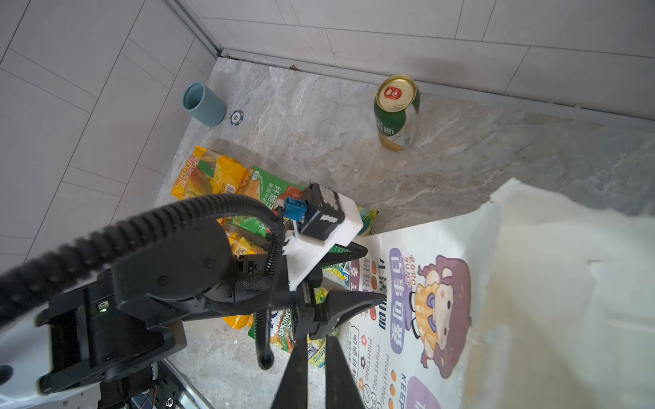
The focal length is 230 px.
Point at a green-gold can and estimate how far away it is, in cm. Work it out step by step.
Position in the image: (396, 113)
Endpoints: (373, 109), (417, 115)
Size in the image = √((417 − 373)² + (115 − 109)²) = 44 px
Real size ≈ 6.4 cm
Distance from the camera = focal length × real size / size in the image = 230 × 6.4 / 44 = 33.5 cm
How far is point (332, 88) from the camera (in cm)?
50.2
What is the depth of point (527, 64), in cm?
34.0
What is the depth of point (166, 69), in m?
0.61
